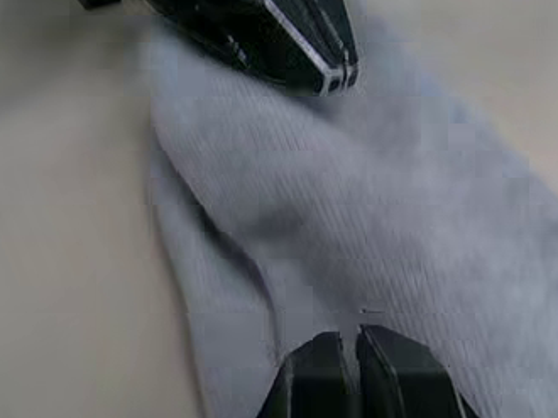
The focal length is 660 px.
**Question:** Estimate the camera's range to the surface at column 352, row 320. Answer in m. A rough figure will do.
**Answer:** 0.11 meters.

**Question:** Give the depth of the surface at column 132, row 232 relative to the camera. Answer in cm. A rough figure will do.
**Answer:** 15 centimeters.

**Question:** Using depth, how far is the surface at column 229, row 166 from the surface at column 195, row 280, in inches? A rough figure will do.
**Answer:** 1 inch.

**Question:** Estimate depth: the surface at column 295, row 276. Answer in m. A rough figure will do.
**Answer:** 0.12 meters.

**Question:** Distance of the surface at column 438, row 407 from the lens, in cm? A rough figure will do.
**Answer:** 7 centimeters.

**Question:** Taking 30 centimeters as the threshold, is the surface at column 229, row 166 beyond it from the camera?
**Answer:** No.

